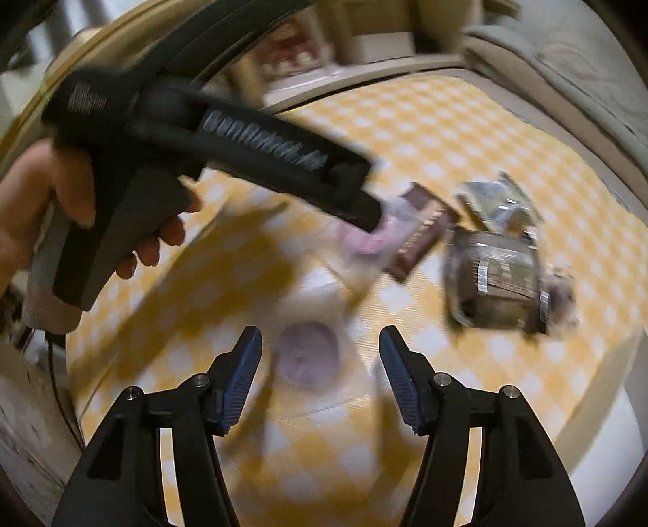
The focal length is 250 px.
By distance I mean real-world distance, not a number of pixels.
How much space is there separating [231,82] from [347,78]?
0.209 m

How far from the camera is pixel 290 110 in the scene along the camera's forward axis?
1.000 feet

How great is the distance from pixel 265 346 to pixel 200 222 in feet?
0.468

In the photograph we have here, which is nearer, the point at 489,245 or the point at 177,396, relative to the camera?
the point at 177,396

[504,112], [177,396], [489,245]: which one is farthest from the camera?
[504,112]

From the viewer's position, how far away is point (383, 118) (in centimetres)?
26.0

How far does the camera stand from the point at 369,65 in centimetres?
39.1

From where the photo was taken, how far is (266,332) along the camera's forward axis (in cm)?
16.1

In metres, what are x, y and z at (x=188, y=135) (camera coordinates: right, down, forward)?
(-0.037, -0.036, 0.055)

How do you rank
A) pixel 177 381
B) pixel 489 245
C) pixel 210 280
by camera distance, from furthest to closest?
pixel 210 280 → pixel 177 381 → pixel 489 245

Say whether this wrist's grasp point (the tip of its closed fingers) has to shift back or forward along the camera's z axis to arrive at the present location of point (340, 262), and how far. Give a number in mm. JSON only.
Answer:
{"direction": "forward", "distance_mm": 48}

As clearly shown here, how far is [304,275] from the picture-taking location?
6.97 inches

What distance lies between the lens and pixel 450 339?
133 mm

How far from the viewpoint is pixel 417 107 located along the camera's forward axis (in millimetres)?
266

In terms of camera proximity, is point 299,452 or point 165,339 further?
point 165,339

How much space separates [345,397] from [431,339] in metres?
0.062

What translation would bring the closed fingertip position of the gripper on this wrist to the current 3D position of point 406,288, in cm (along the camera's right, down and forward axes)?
(5.6, -2.1, 2.8)

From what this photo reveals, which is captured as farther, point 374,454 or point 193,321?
point 193,321

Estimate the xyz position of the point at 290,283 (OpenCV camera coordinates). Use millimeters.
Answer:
(-21, 13, 176)

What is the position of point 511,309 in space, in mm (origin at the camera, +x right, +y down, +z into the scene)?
(116, 27, 116)

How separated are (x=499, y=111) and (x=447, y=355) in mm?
362

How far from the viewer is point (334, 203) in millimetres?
77

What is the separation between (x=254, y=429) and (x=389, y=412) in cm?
8.4

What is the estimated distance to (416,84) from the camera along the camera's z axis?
0.977ft

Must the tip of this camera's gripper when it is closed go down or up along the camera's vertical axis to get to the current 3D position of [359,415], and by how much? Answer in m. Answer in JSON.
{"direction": "down", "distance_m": 0.049}

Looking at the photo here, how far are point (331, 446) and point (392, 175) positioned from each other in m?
0.218

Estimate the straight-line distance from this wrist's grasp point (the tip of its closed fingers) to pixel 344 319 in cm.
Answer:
3.0
